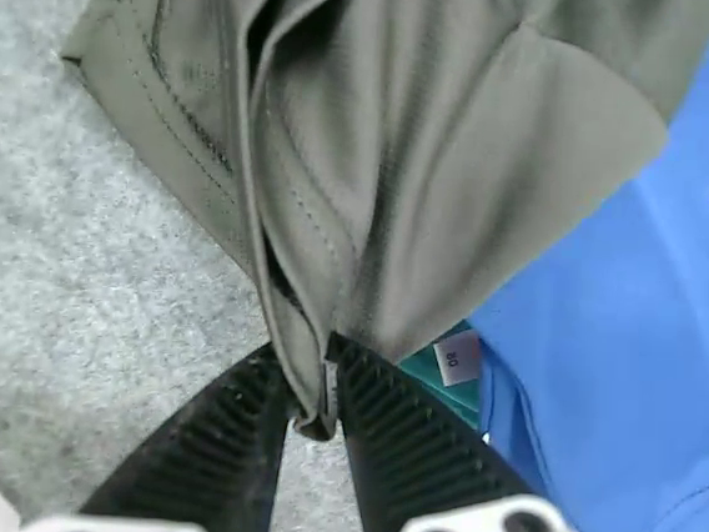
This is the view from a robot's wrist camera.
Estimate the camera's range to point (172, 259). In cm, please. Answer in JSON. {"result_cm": 16.4}
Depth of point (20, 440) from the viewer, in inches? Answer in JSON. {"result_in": 6.6}
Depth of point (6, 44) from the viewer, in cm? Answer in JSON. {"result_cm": 13.7}
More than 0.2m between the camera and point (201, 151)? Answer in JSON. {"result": false}
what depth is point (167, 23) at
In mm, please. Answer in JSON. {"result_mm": 137}
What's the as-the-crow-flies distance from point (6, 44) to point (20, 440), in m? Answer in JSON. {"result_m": 0.110}
